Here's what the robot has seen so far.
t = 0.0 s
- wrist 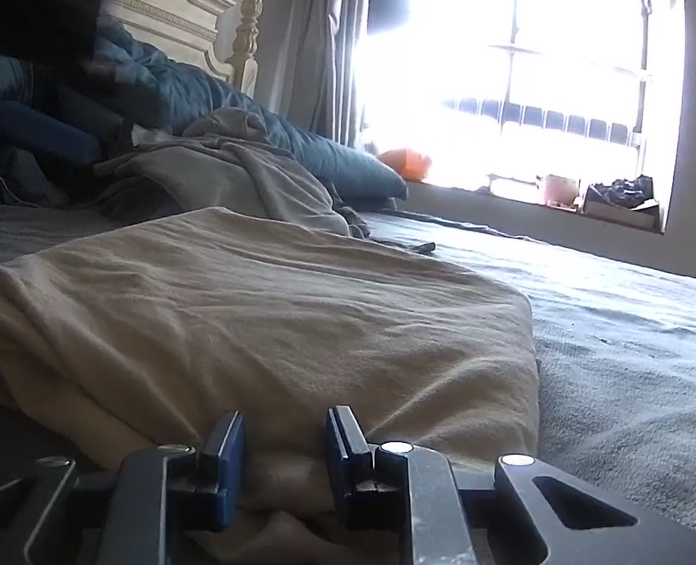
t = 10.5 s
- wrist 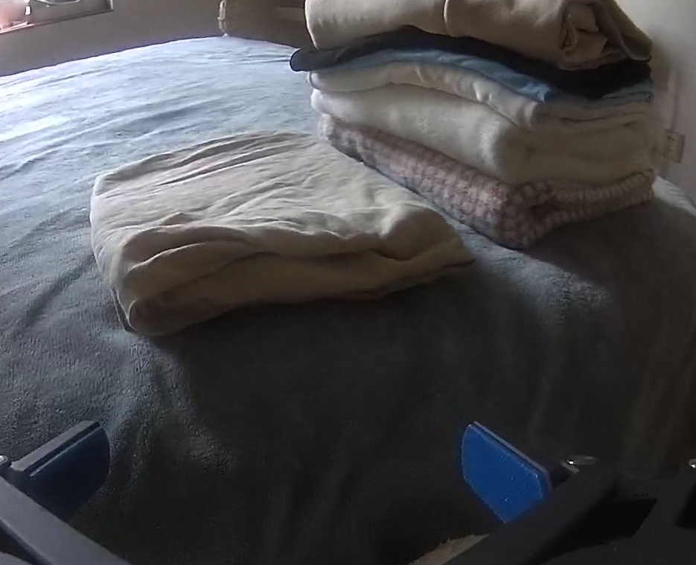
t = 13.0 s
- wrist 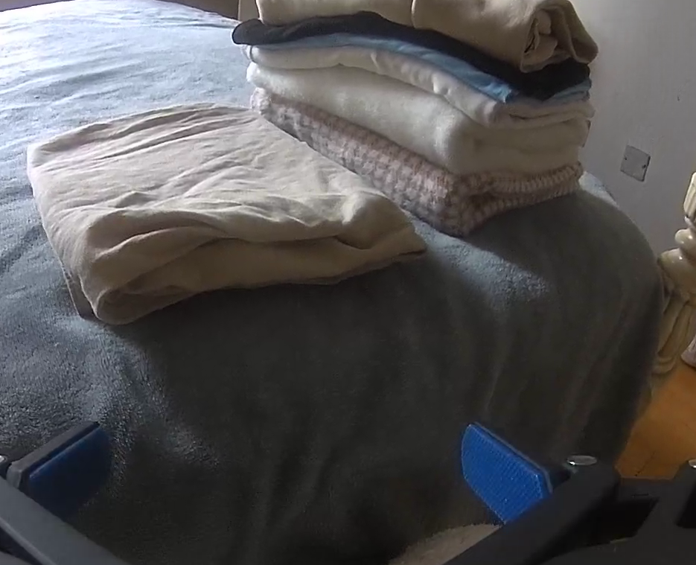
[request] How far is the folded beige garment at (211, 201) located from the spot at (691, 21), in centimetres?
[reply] 148.1 centimetres.
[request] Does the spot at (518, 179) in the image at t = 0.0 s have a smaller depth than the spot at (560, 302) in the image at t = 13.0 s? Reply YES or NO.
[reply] NO.
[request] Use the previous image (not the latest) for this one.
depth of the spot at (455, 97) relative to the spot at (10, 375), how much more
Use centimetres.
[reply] 12.1 centimetres.
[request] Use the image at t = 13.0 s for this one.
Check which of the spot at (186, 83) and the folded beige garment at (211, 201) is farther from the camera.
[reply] The spot at (186, 83).
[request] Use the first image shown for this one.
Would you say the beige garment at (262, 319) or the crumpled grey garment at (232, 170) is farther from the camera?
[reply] The crumpled grey garment.
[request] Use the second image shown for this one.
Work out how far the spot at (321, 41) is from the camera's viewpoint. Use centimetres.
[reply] 46.3 centimetres.
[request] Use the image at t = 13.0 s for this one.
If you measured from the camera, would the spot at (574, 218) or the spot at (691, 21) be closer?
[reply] The spot at (574, 218).
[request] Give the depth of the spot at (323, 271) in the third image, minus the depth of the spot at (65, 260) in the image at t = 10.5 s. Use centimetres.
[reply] -5.5 centimetres.
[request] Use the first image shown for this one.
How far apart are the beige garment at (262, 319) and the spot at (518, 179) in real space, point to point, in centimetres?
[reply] 263.1 centimetres.
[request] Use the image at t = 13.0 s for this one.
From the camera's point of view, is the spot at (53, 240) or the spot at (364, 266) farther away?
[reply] The spot at (364, 266).
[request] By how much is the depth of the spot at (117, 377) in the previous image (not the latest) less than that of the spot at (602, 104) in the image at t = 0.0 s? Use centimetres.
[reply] 223.4 centimetres.
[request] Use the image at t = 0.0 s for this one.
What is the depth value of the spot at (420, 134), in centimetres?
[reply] 262.5 centimetres.
